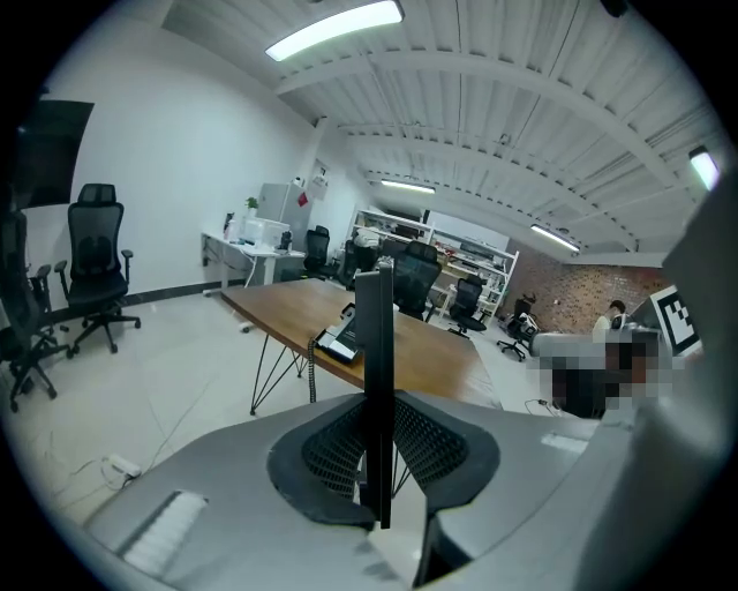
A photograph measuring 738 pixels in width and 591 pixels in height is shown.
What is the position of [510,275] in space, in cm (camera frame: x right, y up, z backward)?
(268.6, 42.1, -286.2)

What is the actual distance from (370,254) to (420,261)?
0.783 m

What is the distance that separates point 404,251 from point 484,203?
9.281ft

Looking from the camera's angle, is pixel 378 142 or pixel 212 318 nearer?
pixel 212 318

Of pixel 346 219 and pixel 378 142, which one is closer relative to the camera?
pixel 378 142

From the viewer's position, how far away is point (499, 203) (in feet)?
9.327

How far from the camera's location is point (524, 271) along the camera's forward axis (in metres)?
3.869

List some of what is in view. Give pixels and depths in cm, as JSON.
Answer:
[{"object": "handset", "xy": [338, 328], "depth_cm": 46.4}]

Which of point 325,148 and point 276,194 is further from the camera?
point 325,148

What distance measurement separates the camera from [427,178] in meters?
3.105

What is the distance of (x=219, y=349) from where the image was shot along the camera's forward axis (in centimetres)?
102.0

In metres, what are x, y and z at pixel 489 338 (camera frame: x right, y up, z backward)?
(2.346, -0.841, -3.056)

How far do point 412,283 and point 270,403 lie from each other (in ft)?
4.958

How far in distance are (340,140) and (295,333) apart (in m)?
3.427

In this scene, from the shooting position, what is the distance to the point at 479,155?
1.776 meters

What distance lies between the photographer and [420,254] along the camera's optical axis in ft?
5.444

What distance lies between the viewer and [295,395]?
95.1 cm

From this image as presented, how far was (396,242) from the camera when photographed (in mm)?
3199
